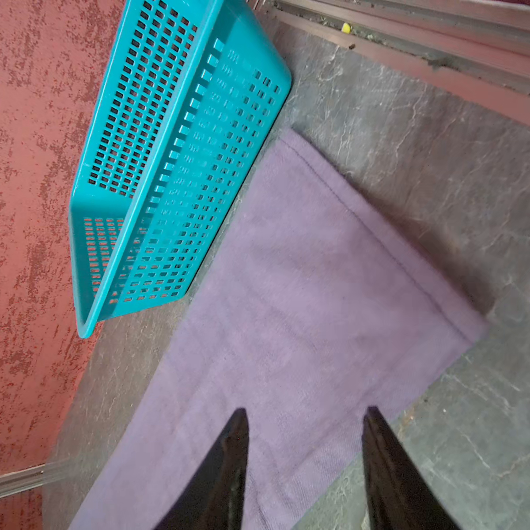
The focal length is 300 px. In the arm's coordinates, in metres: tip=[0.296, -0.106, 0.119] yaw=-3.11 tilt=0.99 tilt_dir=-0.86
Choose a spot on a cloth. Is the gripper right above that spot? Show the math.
Cloth: pixel (324, 324)
Spot straight below the gripper: (432, 390)
Gap right in the picture ≈ -0.075 m
Gap up in the picture ≈ 0.035 m
Picture right, in the arm's axes = (cos(yaw), sin(yaw)) = (cos(-3.11), sin(-3.11)) = (-1.000, -0.032)
Picture up, in the arm's axes = (-sin(yaw), cos(yaw)) = (0.032, -1.000)
Move = gap right × picture right + gap up × picture up = -0.075 × (-1.000, -0.032) + 0.035 × (0.032, -1.000) = (0.076, -0.033) m
Target = tip + move = (0.296, -0.106) + (0.076, -0.033) = (0.372, -0.139) m
Distance to move = √(0.076² + (-0.033)²) = 0.083 m
Lined up (within 0.02 m)? 0.083 ≥ 0.02, so no
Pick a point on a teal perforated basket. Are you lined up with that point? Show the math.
Teal perforated basket: pixel (195, 87)
Spot straight below the gripper: (432, 390)
Gap right in the picture ≈ -0.114 m
Gap up in the picture ≈ 0.195 m
Picture right, in the arm's axes = (cos(yaw), sin(yaw)) = (cos(-3.11), sin(-3.11)) = (-1.000, -0.032)
Picture up, in the arm's axes = (-sin(yaw), cos(yaw)) = (0.032, -1.000)
Move = gap right × picture right + gap up × picture up = -0.114 × (-1.000, -0.032) + 0.195 × (0.032, -1.000) = (0.120, -0.191) m
Target = tip + move = (0.296, -0.106) + (0.120, -0.191) = (0.416, -0.297) m
Distance to move = √(0.120² + (-0.191)²) = 0.226 m
Lined up (within 0.02 m)? 0.226 ≥ 0.02, so no
